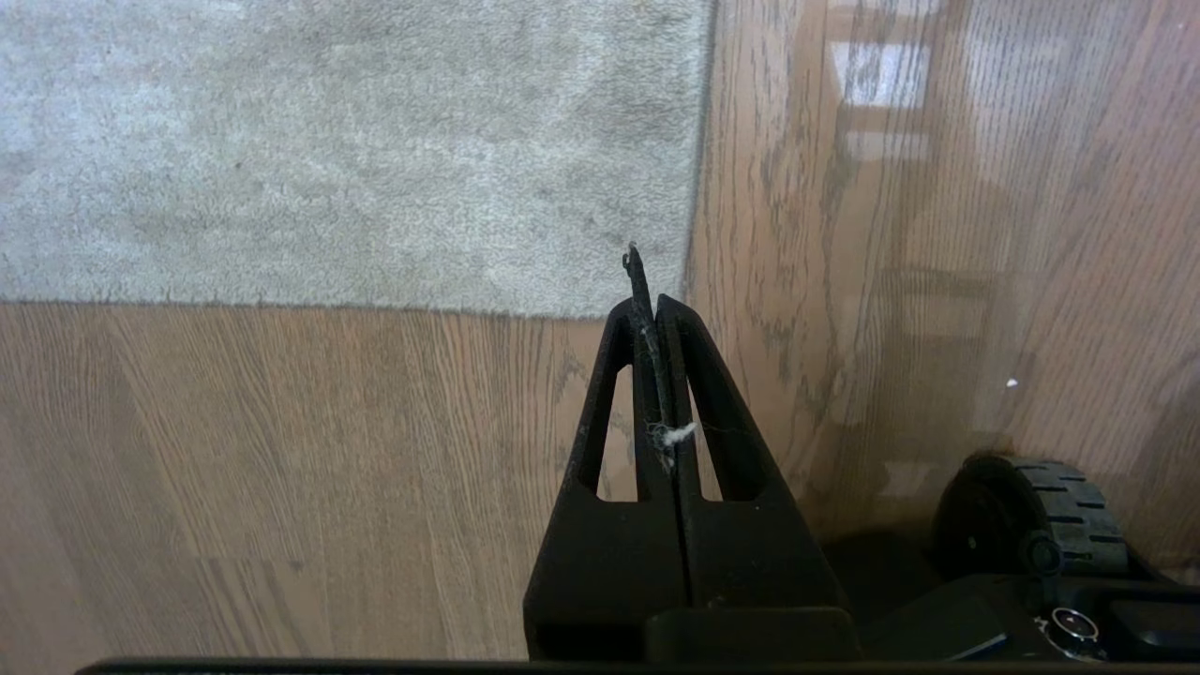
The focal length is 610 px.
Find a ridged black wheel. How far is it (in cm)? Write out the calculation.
Position in the image: (1014, 495)
Edge pixels: (935, 515), (1111, 514)
Apparent size = √((1111 − 935)² + (515 − 514)²) = 176 px
Actual size ≈ 13.4 cm
Distance = focal length × actual size ÷ apparent size = 610 × 13.4 ÷ 176 = 46.4 cm
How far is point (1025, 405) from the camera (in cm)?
51.8
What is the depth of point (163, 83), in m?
0.43
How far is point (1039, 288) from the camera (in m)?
0.47
